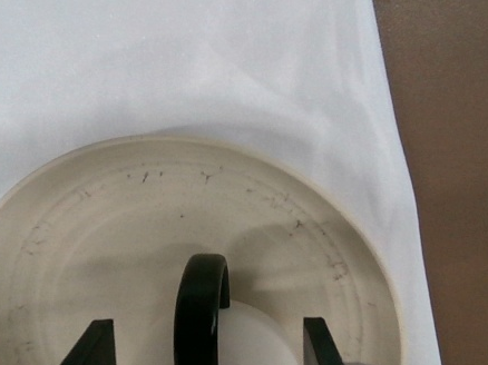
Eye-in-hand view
[INFO] pixel of the gray plate: (x=100, y=219)
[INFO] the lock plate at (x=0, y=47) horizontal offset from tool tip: not visible
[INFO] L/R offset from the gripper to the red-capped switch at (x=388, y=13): not in this picture
